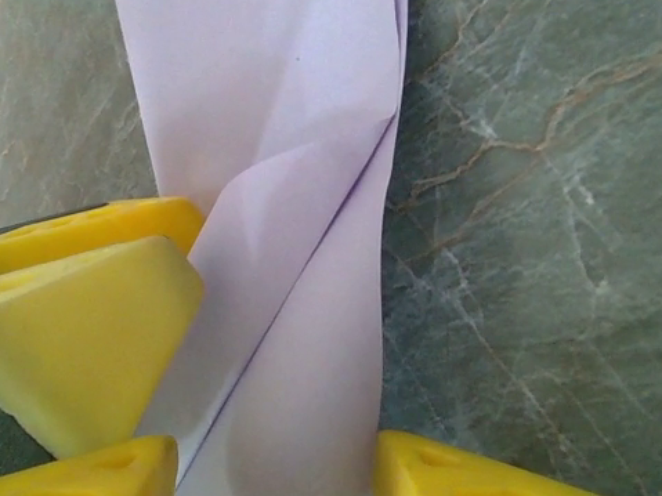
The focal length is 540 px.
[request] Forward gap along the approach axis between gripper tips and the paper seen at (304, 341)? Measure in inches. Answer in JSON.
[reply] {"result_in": 0.9}
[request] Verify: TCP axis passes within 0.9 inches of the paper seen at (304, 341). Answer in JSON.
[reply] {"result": true}
